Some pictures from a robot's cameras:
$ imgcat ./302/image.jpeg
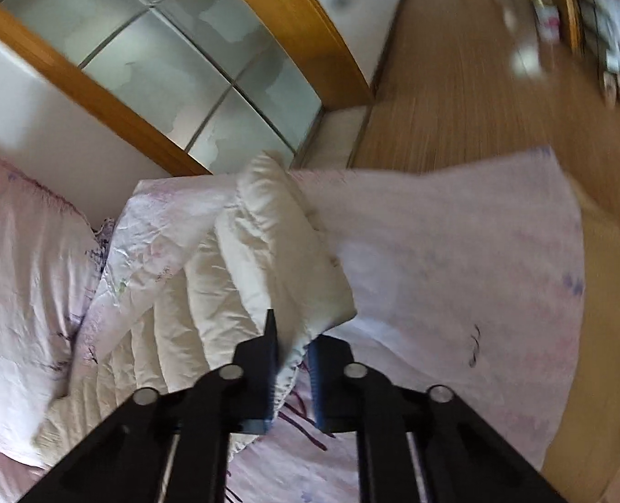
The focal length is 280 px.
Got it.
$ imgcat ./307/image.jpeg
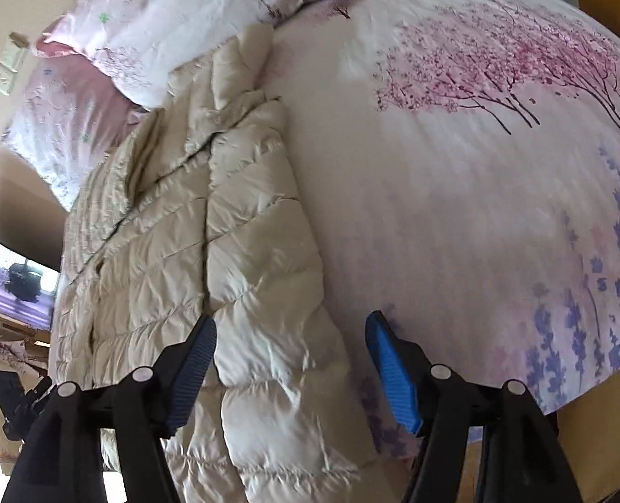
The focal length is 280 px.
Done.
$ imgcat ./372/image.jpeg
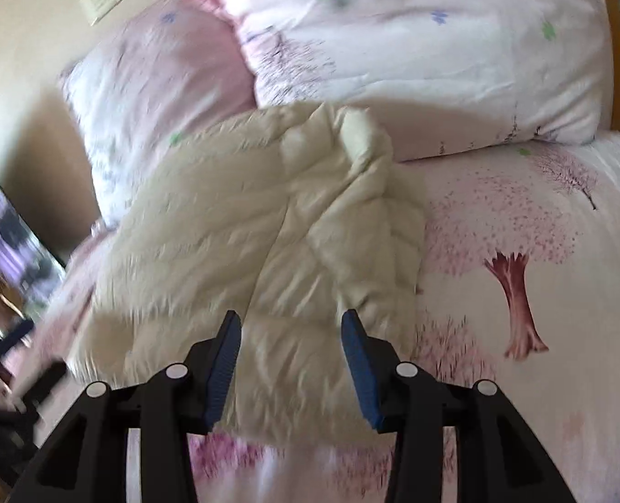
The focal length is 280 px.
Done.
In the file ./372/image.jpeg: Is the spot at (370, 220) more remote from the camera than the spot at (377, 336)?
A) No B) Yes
B) Yes
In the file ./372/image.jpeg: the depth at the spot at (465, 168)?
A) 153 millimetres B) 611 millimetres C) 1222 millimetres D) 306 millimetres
D) 306 millimetres
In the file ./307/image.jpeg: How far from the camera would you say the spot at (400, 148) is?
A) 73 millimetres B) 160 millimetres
B) 160 millimetres
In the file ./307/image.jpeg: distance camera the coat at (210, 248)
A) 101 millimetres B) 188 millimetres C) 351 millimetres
B) 188 millimetres
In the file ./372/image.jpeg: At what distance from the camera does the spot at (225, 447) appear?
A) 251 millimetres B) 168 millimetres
B) 168 millimetres
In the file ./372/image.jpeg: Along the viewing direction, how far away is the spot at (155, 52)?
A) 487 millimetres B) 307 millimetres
B) 307 millimetres
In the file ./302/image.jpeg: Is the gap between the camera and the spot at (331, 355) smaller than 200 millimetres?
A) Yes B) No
A) Yes
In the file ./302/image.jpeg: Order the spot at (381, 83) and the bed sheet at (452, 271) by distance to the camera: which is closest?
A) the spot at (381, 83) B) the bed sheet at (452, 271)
B) the bed sheet at (452, 271)
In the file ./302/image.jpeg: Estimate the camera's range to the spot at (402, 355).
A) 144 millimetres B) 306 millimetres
A) 144 millimetres
